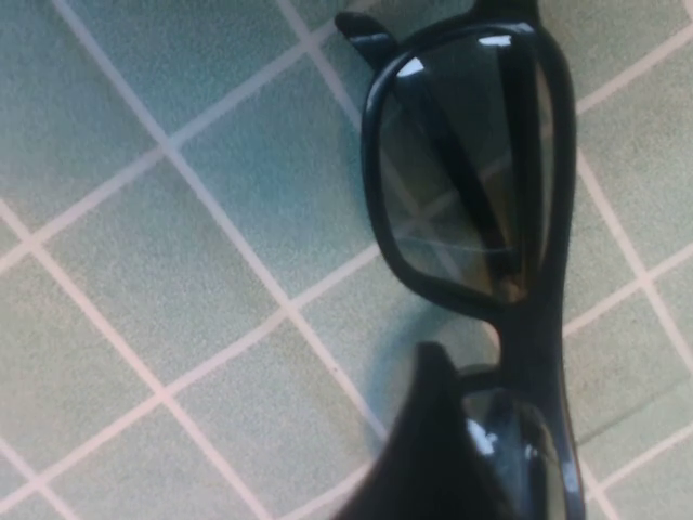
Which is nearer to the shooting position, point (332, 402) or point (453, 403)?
point (453, 403)

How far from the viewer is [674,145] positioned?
17.8 cm

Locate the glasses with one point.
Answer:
[475,184]

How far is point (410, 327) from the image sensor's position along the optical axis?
181 millimetres

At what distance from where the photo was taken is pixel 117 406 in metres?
0.18

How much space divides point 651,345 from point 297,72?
0.412 feet

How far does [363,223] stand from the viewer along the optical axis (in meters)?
0.17

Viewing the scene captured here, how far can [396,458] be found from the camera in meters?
0.08

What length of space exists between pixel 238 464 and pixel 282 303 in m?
0.05

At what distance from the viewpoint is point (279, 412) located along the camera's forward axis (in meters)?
0.18

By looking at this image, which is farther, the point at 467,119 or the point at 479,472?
the point at 467,119

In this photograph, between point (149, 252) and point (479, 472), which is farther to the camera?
point (149, 252)

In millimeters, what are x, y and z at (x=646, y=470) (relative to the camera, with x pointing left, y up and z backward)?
(-92, -60, -201)

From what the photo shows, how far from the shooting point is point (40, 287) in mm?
166

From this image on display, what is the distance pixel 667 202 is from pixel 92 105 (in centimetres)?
15.1

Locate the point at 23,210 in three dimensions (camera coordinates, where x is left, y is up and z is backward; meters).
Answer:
(0.078, 0.015, -0.161)

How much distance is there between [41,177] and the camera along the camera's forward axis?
0.16 metres

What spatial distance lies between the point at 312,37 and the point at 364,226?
48 mm
